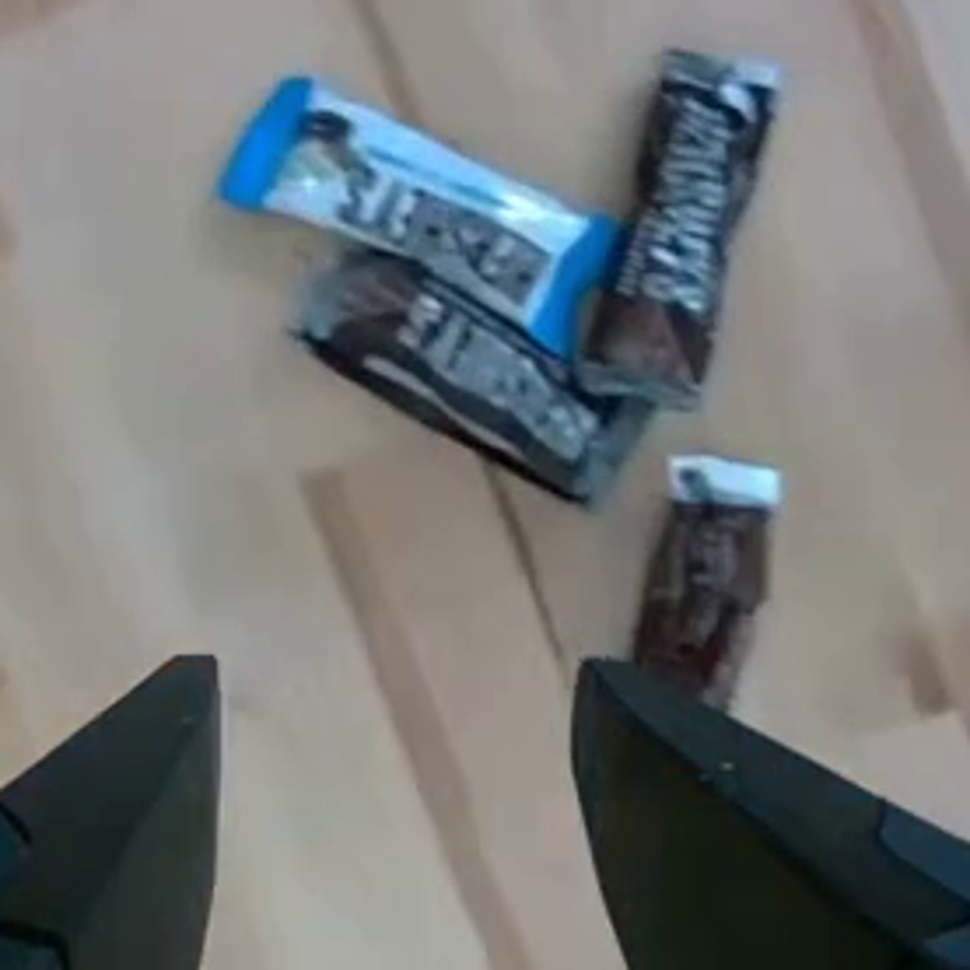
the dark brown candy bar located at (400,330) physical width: 1in.
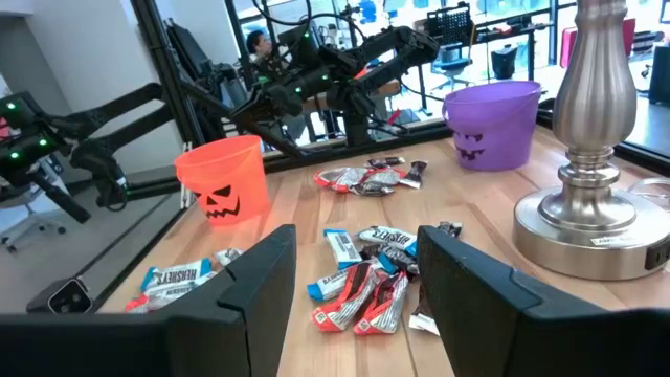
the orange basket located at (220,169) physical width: 5in.
